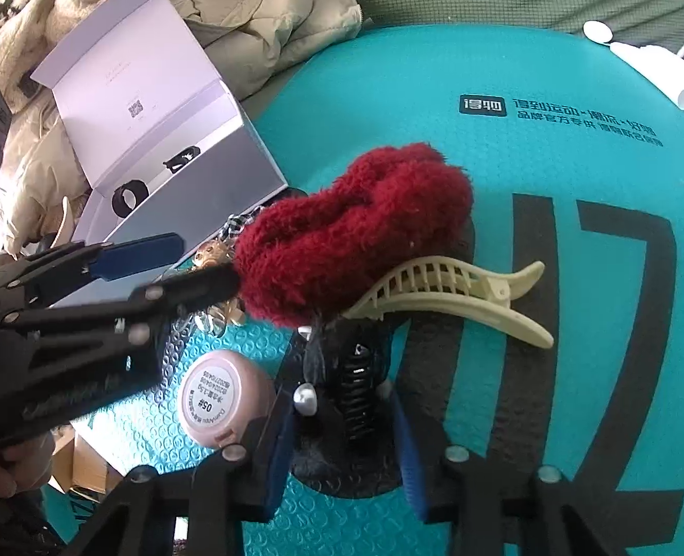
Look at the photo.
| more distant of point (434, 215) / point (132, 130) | point (132, 130) |
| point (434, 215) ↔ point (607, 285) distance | 100 millimetres |
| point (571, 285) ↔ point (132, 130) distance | 467 millimetres |
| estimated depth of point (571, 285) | 123 millimetres |
